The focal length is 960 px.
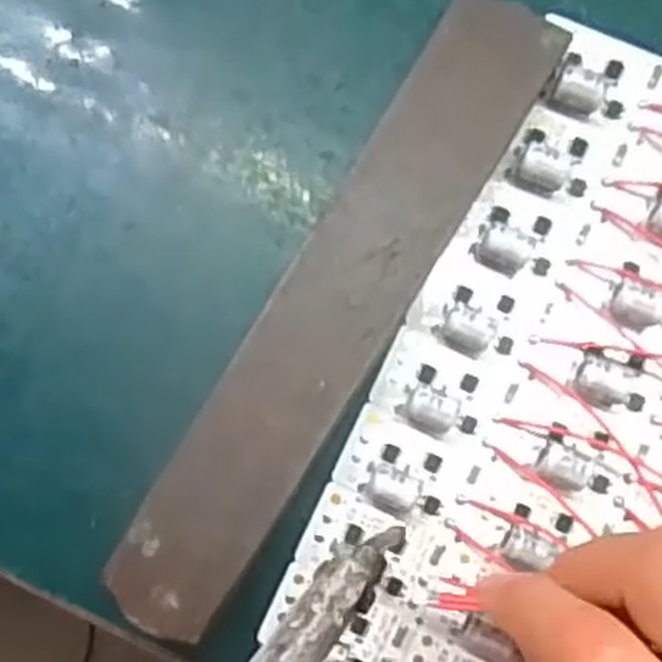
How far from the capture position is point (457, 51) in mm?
289

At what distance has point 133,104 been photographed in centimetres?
30.0

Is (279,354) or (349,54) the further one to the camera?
(349,54)

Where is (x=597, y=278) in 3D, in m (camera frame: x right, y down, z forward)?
(0.076, -0.014, 0.292)

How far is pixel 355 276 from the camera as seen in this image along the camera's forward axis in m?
0.274

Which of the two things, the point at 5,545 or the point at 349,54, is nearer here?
the point at 5,545

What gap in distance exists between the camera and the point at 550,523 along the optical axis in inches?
10.88

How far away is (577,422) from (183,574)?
0.120 meters

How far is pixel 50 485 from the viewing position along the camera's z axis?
0.277m

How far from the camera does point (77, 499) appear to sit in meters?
0.276

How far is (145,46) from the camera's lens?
30.6 centimetres

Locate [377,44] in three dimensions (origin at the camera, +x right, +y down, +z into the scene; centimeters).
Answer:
(1.3, -8.4, 30.5)

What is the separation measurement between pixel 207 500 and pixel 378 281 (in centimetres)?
7.7

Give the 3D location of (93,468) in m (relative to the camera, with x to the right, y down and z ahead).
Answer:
(-0.071, 0.041, 0.278)

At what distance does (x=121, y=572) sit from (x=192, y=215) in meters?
0.108

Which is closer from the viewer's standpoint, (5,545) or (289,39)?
(5,545)

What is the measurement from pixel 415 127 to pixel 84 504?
0.144 meters

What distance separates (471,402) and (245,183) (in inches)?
3.66

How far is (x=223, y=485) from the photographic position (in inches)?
10.22

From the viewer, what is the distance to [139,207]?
11.57 inches

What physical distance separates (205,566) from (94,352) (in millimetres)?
75
